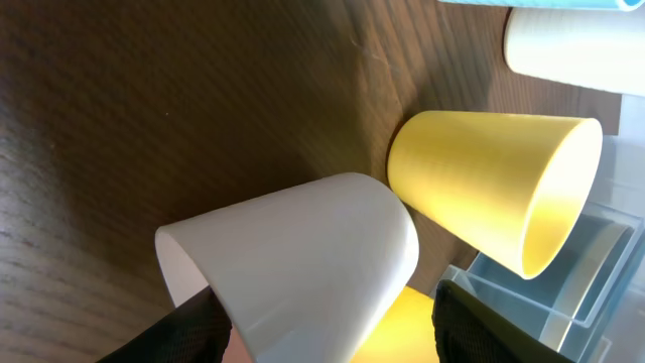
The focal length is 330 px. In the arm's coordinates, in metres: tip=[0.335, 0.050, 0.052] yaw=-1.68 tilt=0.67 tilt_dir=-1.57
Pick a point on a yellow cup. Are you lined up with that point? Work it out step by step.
Yellow cup: at (491, 170)
Where the gripper would land if lowered straight down: (321, 297)
Gap right in the picture: about 0.088 m
Gap up in the picture: about 0.021 m
Picture right, in the arm's axes = (cos(yaw), sin(yaw)) = (cos(-1.68), sin(-1.68)) = (-0.109, -0.994)
Picture up, in the arm's axes = (-sin(yaw), cos(yaw)) = (0.994, -0.109)
Move = gap right * picture right + gap up * picture up = 0.088 * (-0.109, -0.994) + 0.021 * (0.994, -0.109) = (0.011, -0.090) m
Goal = tip + move = (0.335, 0.050) + (0.011, -0.090) = (0.346, -0.040) m
Length of the move = sqrt(0.011^2 + (-0.090)^2) = 0.091 m
Lined up (within 0.02 m)? 0.091 >= 0.02, so no
